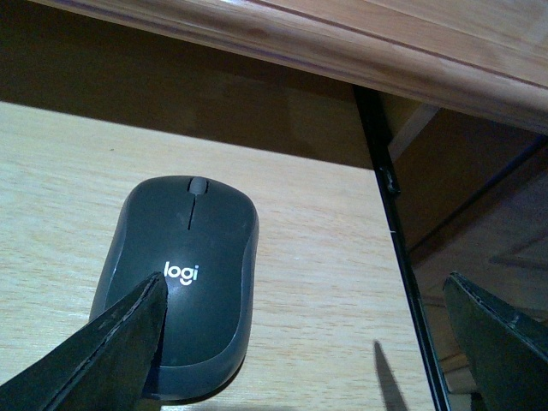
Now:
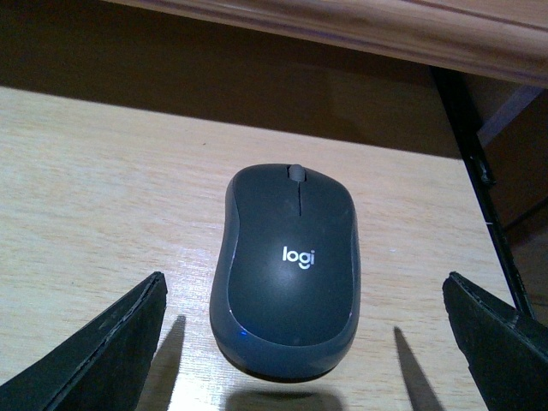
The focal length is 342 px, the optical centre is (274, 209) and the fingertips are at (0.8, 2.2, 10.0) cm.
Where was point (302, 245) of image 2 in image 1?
[186, 260]
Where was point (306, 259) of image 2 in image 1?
[188, 275]
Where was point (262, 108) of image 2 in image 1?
[179, 115]
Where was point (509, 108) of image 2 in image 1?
[413, 124]
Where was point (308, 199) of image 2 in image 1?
[202, 213]
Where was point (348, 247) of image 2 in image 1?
[238, 261]
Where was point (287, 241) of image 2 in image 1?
[170, 256]
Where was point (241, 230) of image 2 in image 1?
[125, 244]
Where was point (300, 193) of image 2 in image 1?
[193, 207]
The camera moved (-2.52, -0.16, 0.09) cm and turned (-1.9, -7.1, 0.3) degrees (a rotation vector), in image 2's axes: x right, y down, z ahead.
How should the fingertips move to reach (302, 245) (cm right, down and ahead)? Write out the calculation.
In image 1: (186, 260)
Lens distortion: small
With the camera's turn undone = (186, 260) rotated by (1.9, 7.1, -0.3) degrees = (231, 248)
Disparity in x = 231 - 302 = -71 px
Pixels from centre = 231 - 274 = -43 px
Depth = (focal length * move right - pixels from centre * move ahead) / disparity = (342 * (-2.52) - (-43) * 0.09) / (-71) = (-861.84 - (-3.87)) / (-71) = -857.97 / (-71) = 12.1 cm
Right of the camera = (x - centre x) * depth / focal length = (302 - 274) * 12.1 / 342 = 1.0 cm
Down from the camera = (y - centre y) * depth / focal length = (245 - 209) * 12.1 / 342 = 1.3 cm
Offset = (right, down, depth) - fingertips = (1.0, 1.3, 12.1) - (0.8, 2.2, 10.0) = (0.2, -0.9, 2.1) cm
Between the fingers? no
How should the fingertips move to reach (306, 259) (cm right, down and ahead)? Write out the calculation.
In image 1: (188, 275)
Lens distortion: small
With the camera's turn undone = (188, 275) rotated by (1.9, 7.1, -0.3) degrees = (233, 262)
Disparity in x = 233 - 306 = -73 px
Pixels from centre = 233 - 274 = -41 px
Depth = (focal length * move right - pixels from centre * move ahead) / disparity = (342 * (-2.52) - (-41) * 0.09) / (-73) = (-861.84 - (-3.69)) / (-73) = -858.15 / (-73) = 11.8 cm
Right of the camera = (x - centre x) * depth / focal length = (306 - 274) * 11.8 / 342 = 1.1 cm
Down from the camera = (y - centre y) * depth / focal length = (259 - 209) * 11.8 / 342 = 1.7 cm
Offset = (right, down, depth) - fingertips = (1.1, 1.7, 11.8) - (0.8, 2.2, 10.0) = (0.3, -0.5, 1.8) cm
Between the fingers? no
